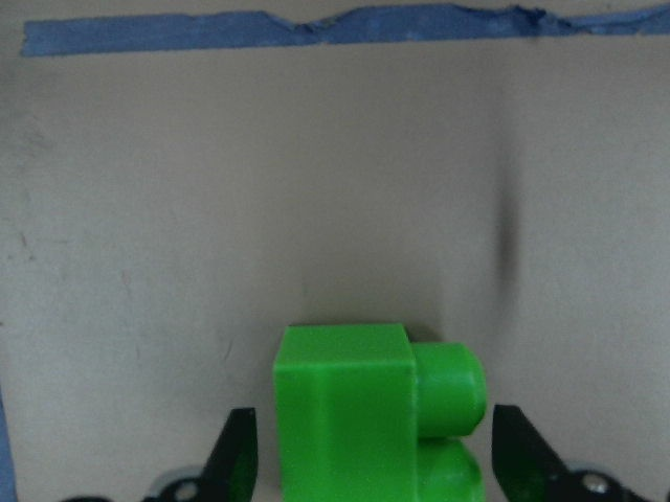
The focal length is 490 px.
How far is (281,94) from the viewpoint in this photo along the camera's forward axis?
14.5 cm

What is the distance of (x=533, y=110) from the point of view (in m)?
0.145

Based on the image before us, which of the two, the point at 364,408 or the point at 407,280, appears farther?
the point at 407,280

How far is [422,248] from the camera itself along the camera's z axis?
15.3cm

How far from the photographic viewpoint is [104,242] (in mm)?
154

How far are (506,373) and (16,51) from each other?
0.182 metres

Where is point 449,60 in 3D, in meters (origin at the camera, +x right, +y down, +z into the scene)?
(0.033, -0.056, 0.143)

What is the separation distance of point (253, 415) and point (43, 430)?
75 mm

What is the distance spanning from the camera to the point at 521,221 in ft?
0.496

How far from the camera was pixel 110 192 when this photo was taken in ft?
0.496

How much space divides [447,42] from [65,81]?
11.4 centimetres

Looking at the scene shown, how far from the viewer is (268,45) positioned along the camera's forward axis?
143 millimetres

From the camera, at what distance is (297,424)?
0.127 metres

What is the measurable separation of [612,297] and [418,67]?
95 mm

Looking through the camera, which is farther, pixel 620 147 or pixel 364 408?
pixel 620 147

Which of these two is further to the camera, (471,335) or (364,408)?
(471,335)

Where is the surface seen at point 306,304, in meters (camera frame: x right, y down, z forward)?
(-0.010, 0.017, 0.157)

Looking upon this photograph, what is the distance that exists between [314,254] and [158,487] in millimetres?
100

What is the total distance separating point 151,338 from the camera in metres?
0.160

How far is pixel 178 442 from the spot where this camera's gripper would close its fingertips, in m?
0.067

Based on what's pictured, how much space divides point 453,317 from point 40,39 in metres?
0.152

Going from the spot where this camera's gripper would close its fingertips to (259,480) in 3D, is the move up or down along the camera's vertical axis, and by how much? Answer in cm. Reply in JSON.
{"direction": "down", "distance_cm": 2.2}

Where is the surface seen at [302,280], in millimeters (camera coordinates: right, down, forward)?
(-11, 10, 155)

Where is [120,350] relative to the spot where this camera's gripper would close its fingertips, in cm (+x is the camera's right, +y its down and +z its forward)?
(-8.3, -2.5, 0.0)

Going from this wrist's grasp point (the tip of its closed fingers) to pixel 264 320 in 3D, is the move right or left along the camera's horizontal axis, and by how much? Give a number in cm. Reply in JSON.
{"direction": "left", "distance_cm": 3.5}
